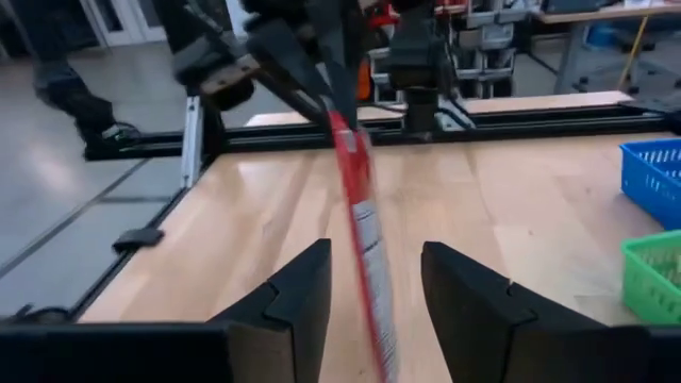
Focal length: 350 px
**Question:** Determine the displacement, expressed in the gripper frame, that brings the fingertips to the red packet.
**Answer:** Left: 0.004 meters, up: 0.015 meters, forward: 0.091 meters

